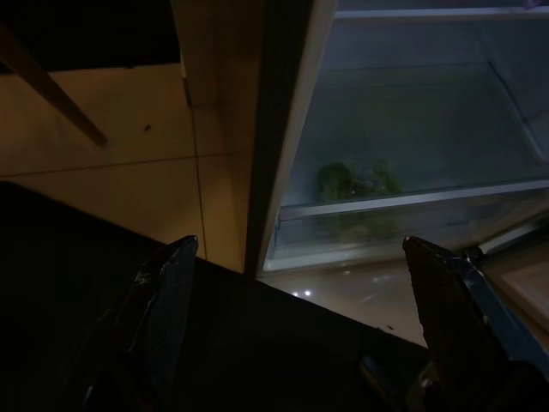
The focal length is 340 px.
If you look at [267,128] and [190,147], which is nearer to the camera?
[267,128]

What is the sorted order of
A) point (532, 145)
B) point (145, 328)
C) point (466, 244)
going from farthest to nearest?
1. point (466, 244)
2. point (532, 145)
3. point (145, 328)

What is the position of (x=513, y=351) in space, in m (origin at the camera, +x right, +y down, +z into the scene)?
(0.043, 0.027, 0.062)

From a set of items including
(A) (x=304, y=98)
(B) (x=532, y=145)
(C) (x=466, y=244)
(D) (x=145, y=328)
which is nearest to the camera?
(D) (x=145, y=328)

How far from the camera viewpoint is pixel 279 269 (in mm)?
620

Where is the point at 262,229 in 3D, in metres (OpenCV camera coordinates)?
(-0.017, 0.027, 0.402)

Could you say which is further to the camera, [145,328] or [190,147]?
[190,147]

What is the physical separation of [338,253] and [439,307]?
0.560m

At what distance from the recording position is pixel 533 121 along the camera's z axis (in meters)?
0.546

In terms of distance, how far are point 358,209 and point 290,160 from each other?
0.696 feet

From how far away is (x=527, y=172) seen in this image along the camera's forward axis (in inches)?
21.72

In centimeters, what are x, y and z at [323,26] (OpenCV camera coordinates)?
(2.4, -9.3, 17.5)

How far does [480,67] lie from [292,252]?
1.559ft

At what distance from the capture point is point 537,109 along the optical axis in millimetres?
539

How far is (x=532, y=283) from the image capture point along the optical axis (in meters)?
0.668

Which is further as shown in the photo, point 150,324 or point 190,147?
point 190,147

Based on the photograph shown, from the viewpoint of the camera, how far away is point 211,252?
28.57 inches

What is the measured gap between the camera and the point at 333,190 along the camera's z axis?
597mm

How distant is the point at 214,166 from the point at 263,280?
29.8cm

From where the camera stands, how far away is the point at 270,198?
13.10 inches

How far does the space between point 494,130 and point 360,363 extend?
47.5 cm

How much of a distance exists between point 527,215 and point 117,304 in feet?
2.304

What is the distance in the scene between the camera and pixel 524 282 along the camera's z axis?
2.241ft
